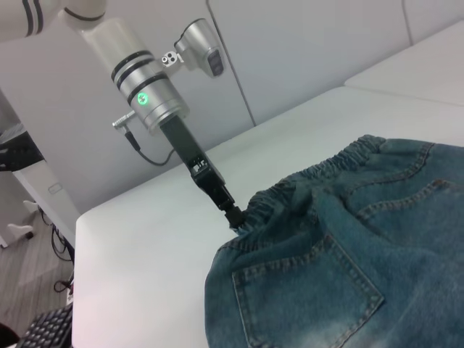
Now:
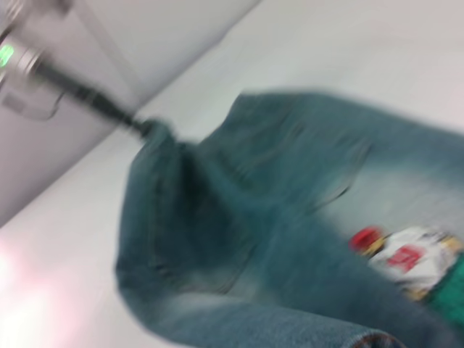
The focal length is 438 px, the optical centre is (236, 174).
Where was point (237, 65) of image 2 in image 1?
[360, 108]
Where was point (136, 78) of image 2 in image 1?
[251, 104]
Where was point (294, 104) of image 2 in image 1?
[435, 155]
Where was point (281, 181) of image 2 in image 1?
[417, 235]
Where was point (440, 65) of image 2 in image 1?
out of view
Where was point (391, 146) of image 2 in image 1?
out of view
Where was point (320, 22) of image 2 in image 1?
out of view
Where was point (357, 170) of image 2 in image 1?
out of view
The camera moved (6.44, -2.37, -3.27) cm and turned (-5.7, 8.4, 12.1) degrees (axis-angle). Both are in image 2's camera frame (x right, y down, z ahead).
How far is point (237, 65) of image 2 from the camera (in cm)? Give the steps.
Match in image 1: (360, 108)
Lens distortion: small
Without the rotation = (360, 108) rotated by (5.7, -8.4, -12.1) degrees = (274, 47)
Disparity in x = 274 - 237 = 37 px
Pixels from centre = 274 - 236 = 38 px
Depth = (focal length · move right - pixels from centre · move ahead) / disparity = (438 · 6.44 - 38 · (-3.27)) / 37 = (2820.72 - (-124.26)) / 37 = 2944.98 / 37 = 79.6 cm
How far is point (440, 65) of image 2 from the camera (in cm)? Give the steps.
Match in image 1: out of view, so can't triangulate
Estimated depth ≈ 47.9 cm
